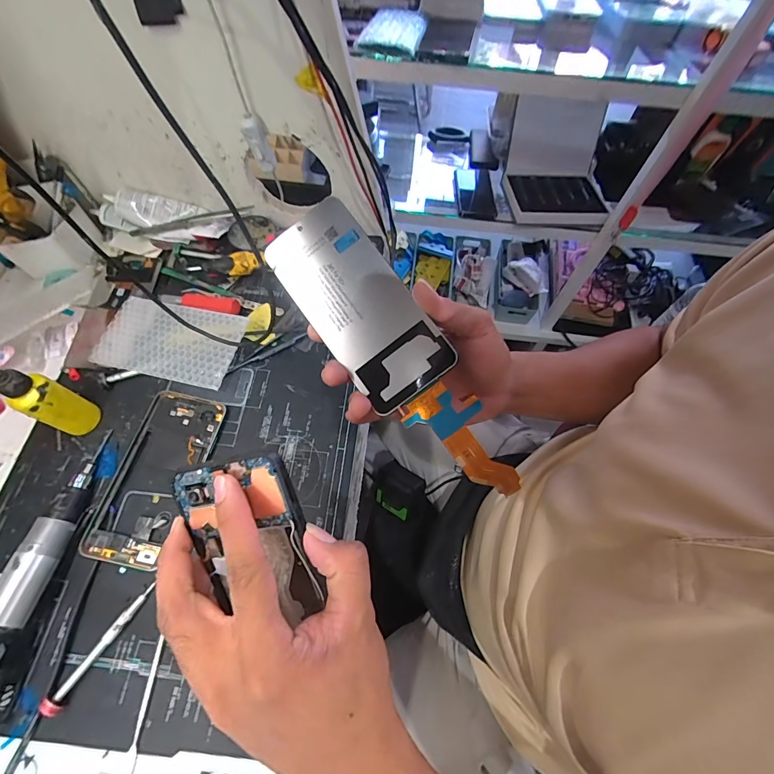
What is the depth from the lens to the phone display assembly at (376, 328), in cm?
29.4
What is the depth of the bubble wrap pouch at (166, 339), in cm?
43.0
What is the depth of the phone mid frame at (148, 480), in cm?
38.7
